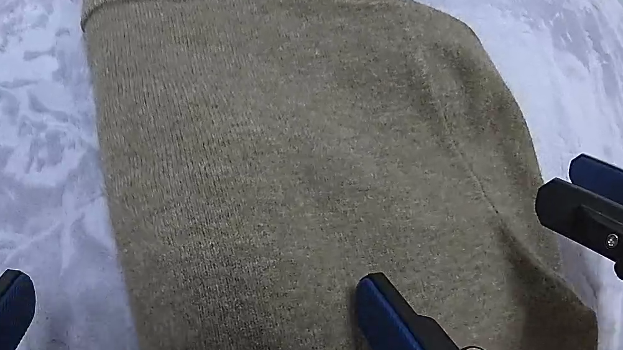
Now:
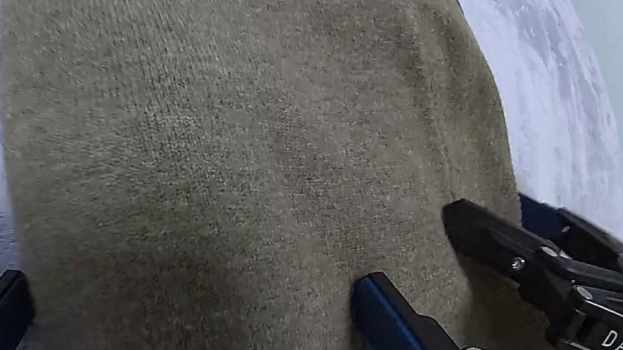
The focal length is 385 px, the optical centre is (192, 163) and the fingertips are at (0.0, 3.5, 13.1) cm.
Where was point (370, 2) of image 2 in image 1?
[383, 54]
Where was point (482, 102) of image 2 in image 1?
[503, 118]
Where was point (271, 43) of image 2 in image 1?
[301, 101]
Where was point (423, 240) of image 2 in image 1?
[446, 247]
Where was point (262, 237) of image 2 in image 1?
[286, 246]
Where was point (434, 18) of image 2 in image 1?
[445, 54]
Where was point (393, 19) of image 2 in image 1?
[403, 65]
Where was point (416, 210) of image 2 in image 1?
[437, 222]
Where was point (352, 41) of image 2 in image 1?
[371, 90]
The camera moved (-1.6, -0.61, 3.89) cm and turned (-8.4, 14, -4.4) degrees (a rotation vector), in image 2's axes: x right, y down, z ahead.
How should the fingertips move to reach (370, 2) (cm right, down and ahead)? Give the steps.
Match in image 1: (383, 54)
Lens distortion: large, but it mostly cancels out here
With the camera's turn undone = (383, 54) rotated by (8.4, -14, 4.4) degrees = (292, 14)
Parallax in x = 292 - 370 = -78 px
Pixels from centre = 292 - 192 = 100 px
Depth = (focal length · move right - pixels from centre · move ahead) / parallax = (385 · (-1.6) - 100 · 3.89) / (-78) = (-616 - 389) / (-78) = -1005 / (-78) = 12.9 cm
Right of the camera ≈ 7.0 cm
Down from the camera ≈ -6.2 cm
From the fingertips = (right, down, depth) - fingertips = (7.0, -6.2, 12.9) - (0.0, 3.5, 13.1) = (7.0, -9.7, -0.2) cm
If I closed now, would that point be between the fingertips? no
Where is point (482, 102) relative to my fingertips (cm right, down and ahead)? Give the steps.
Match in image 1: (503, 118)
Lens distortion: too large to triangulate
Depth by eye ≈ 13.8 cm
Right of the camera ≈ 13.3 cm
Down from the camera ≈ -2.8 cm
From the fingertips = (right, down, depth) - fingertips = (13.3, -2.8, 13.8) - (0.0, 3.5, 13.1) = (13.3, -6.3, 0.7) cm
If I closed now, would that point be between the fingertips? no
